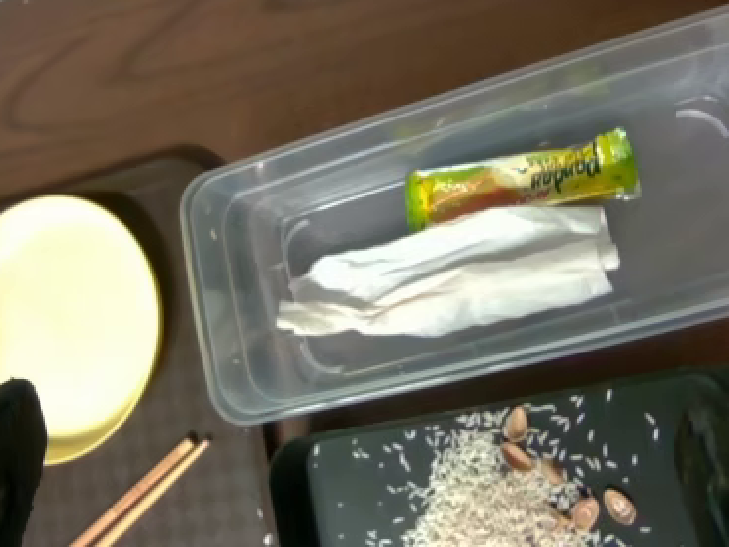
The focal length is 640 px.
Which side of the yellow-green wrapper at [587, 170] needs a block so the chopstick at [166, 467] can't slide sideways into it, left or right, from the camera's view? Left
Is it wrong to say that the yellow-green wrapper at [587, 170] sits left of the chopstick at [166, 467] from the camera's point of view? Yes
